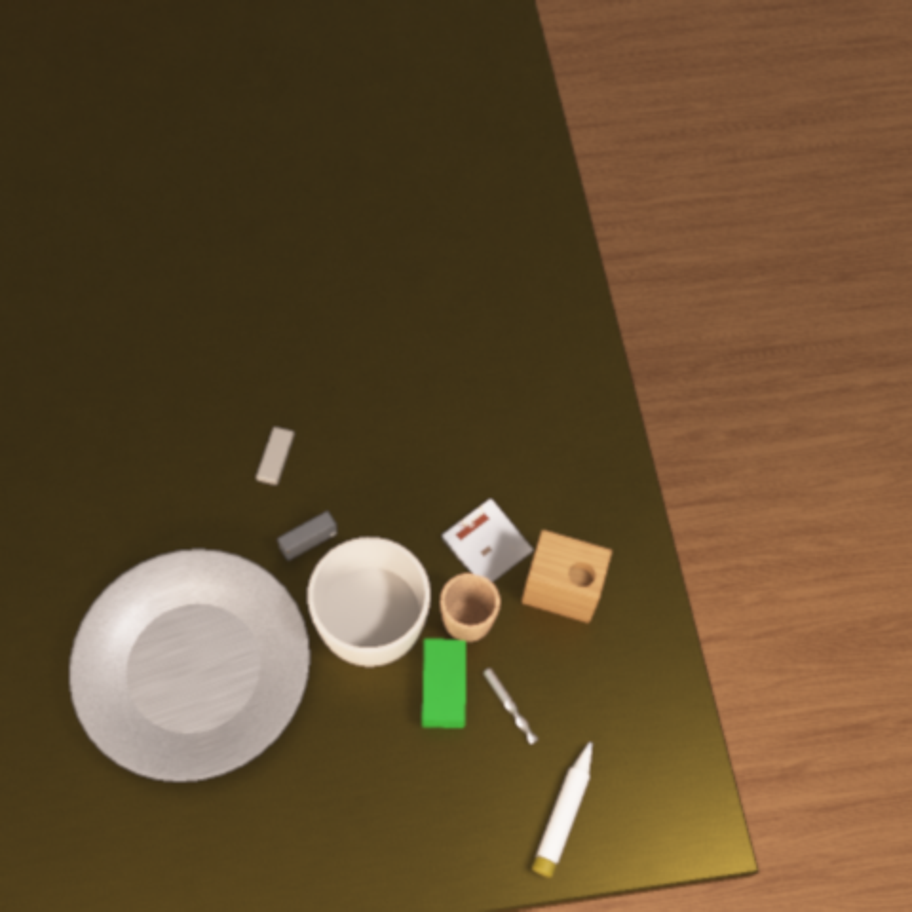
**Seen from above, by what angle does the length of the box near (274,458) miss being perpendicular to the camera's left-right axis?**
9°

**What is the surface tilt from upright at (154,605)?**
69°

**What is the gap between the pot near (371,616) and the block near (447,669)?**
0.7 cm

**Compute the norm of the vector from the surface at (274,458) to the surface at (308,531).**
9.0 cm

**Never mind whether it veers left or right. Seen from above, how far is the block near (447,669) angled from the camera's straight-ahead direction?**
4°

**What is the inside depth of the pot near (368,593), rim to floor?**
4.9 cm

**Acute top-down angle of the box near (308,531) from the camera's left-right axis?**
33°

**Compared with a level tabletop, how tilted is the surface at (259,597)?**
26°

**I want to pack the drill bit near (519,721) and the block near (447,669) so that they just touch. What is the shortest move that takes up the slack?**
1.7 cm

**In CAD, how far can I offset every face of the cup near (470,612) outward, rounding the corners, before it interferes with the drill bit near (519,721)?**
2.9 cm

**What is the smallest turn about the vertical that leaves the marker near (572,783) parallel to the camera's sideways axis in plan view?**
67°

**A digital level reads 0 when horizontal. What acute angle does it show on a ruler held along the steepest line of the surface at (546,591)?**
89°

